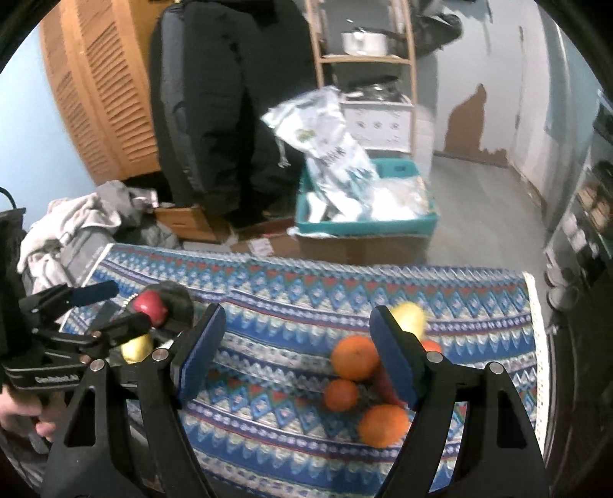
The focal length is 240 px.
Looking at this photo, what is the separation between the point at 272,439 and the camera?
9.85 inches

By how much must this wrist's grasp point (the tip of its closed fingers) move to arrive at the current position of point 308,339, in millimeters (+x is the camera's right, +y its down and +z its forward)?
(18, 109, 229)

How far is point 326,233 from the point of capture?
563 mm

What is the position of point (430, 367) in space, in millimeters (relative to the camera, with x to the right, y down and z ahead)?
(42, 38, 59)

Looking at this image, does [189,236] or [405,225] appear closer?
[405,225]

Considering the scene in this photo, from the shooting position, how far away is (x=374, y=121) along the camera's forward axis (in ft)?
2.032

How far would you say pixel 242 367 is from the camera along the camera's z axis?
0.327 m

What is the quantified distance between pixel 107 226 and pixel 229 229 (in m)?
0.576

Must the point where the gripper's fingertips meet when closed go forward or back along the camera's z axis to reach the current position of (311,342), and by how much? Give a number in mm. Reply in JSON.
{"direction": "forward", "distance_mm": 225}

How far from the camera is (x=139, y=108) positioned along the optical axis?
0.585 m

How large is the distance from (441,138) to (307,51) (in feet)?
3.806

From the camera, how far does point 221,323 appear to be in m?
0.104

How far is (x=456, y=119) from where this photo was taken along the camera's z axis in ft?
3.649

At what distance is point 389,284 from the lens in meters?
0.374

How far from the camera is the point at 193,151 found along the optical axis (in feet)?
1.892

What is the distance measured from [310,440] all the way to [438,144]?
172.3 centimetres

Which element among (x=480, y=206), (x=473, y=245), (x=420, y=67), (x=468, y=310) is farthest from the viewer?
(x=480, y=206)

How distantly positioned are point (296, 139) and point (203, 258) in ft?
1.132

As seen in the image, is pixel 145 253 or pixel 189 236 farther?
pixel 189 236

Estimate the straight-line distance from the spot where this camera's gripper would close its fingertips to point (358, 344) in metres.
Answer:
0.205

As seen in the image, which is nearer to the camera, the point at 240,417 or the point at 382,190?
the point at 240,417

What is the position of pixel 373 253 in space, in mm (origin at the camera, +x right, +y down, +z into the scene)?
(203, 16, 600)

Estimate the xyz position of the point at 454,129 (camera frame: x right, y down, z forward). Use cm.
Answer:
(105.4, -78.7, 116.7)

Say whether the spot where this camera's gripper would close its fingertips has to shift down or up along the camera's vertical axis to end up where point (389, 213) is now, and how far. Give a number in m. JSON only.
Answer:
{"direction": "up", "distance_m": 0.120}

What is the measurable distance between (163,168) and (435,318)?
0.868m

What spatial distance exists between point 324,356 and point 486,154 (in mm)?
1779

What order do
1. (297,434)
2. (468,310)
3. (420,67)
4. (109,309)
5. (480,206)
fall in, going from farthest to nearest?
(480,206)
(420,67)
(109,309)
(468,310)
(297,434)
